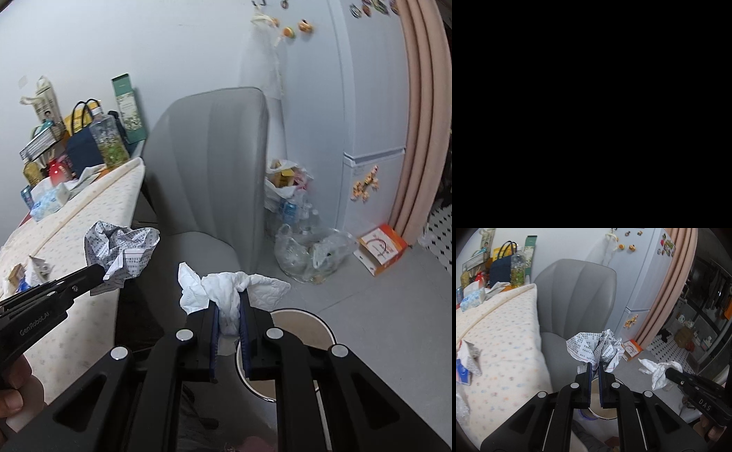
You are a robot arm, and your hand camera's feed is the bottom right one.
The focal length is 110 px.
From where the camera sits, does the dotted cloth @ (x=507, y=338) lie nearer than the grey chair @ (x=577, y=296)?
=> Yes
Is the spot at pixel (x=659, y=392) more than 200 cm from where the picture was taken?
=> No
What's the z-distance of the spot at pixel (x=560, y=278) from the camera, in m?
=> 0.497
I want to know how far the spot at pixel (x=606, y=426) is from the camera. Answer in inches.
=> 25.2
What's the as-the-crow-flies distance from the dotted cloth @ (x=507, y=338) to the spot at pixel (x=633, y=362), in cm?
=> 128.5
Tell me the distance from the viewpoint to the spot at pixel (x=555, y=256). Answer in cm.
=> 68.9
